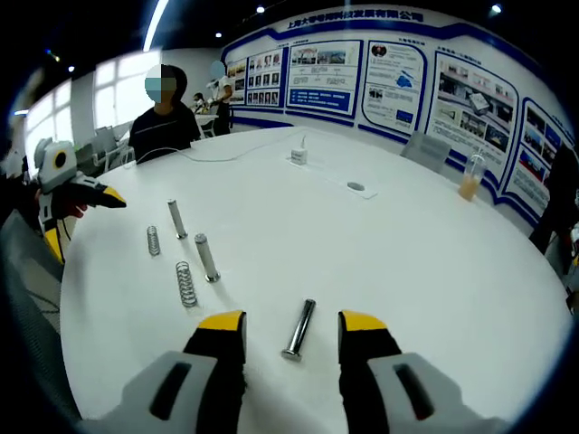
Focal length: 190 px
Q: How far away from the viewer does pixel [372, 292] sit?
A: Roughly 18.6 centimeters.
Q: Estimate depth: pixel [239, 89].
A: Roughly 310.3 centimeters.
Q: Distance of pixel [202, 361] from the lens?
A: Roughly 5.5 centimeters.
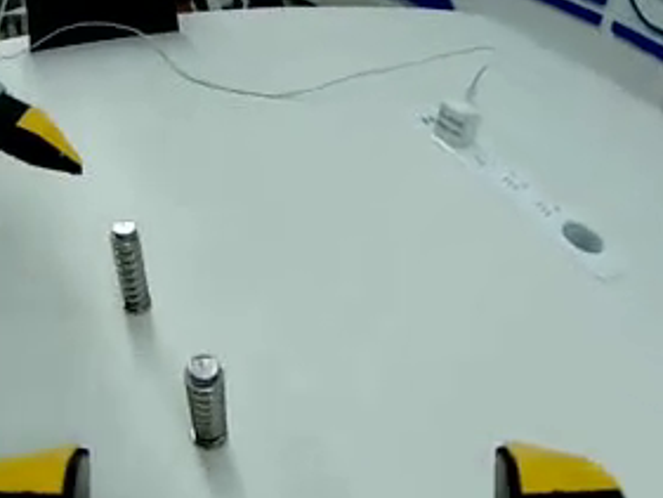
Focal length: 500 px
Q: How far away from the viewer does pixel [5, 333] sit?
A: Roughly 23.4 centimeters.
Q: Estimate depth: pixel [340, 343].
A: Roughly 27.4 centimeters.
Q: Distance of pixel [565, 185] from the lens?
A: Roughly 45.9 centimeters.
